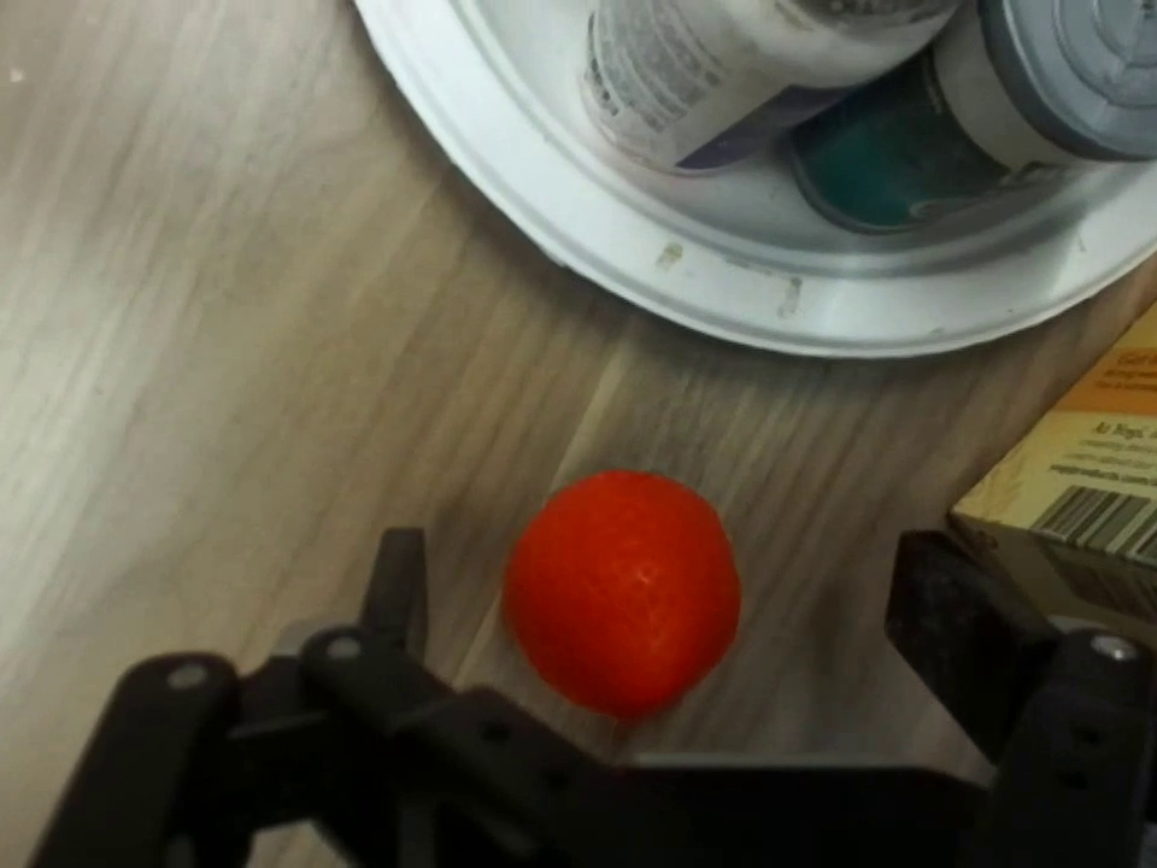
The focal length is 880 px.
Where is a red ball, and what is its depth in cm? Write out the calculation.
Pixel: (623, 592)
Endpoints: (547, 685), (703, 498)
Apparent span = √((703 − 547)² + (685 − 498)²) = 244 px
Actual span ≈ 4.4 cm
Depth = focal length × actual span / apparent span = 880 × 4.4 / 244 = 15.9 cm
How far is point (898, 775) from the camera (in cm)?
9.5
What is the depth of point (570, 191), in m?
0.166
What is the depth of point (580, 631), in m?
0.150
